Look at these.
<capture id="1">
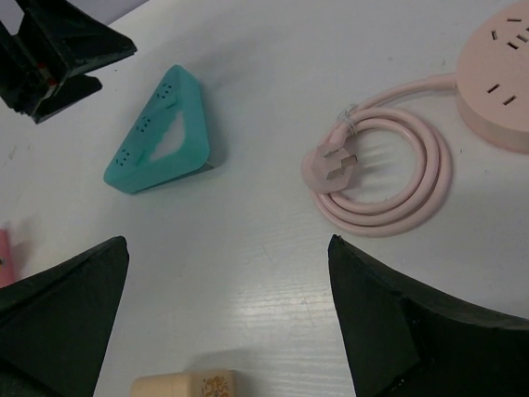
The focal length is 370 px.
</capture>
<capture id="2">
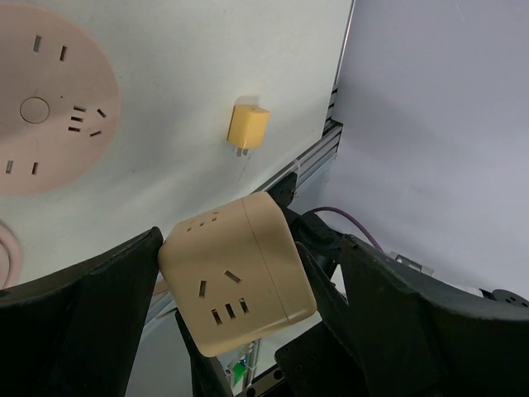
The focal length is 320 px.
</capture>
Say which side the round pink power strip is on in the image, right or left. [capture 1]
Right.
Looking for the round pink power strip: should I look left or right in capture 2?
Left.
